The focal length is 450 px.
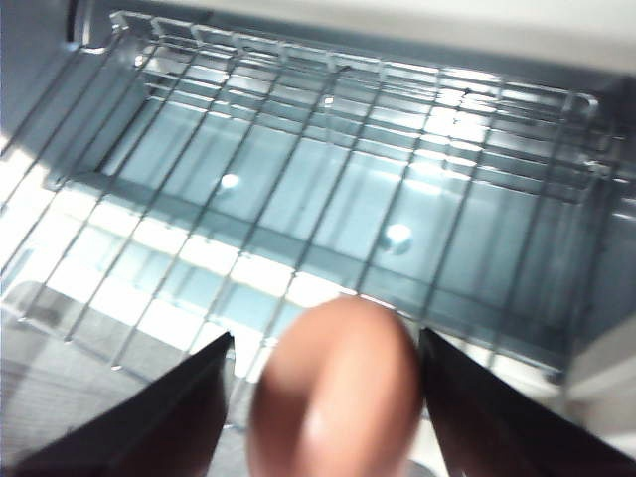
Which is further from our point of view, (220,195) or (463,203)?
(220,195)

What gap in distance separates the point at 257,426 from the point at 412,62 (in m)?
0.18

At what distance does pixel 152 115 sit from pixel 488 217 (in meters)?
0.21

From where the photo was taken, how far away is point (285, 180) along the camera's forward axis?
0.25 meters

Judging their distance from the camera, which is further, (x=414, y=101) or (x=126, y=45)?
(x=126, y=45)

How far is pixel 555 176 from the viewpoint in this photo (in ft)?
0.70

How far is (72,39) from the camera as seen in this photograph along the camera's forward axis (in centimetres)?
23.2

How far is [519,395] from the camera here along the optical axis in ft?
0.28

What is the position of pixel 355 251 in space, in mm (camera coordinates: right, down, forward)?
(15, 7, 223)

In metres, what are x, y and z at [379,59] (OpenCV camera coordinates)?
(0.026, -0.087, 0.218)

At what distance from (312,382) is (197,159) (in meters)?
0.20

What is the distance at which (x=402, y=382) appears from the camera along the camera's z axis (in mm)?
102

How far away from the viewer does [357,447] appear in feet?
0.30

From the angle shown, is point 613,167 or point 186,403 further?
point 613,167

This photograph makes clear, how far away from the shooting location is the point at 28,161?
0.22 metres

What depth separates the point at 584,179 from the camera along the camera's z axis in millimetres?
206

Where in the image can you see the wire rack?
(298, 190)
